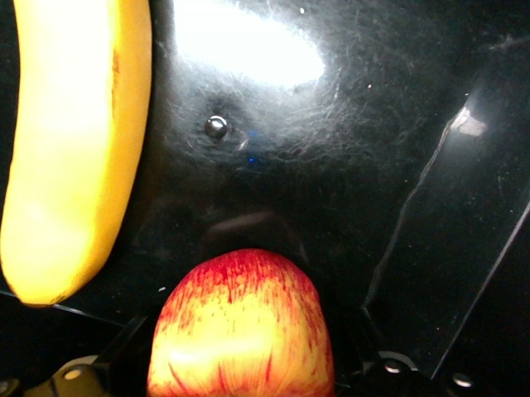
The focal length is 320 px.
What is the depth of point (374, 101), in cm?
13.6
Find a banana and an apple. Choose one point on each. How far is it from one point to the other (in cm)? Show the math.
Banana: pixel (85, 91), depth ~ 9.9 cm
Apple: pixel (242, 331), depth ~ 10.1 cm
Difference across the image ~ 9.0 cm
Depth difference = 10.1 - 9.9 = 0.2 cm
Total distance = sqrt(difference across the image**2 + depth difference**2) = sqrt(9.0**2 + 0.2**2) = 9.0 cm
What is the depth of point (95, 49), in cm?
9.6
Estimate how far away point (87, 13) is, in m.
0.093
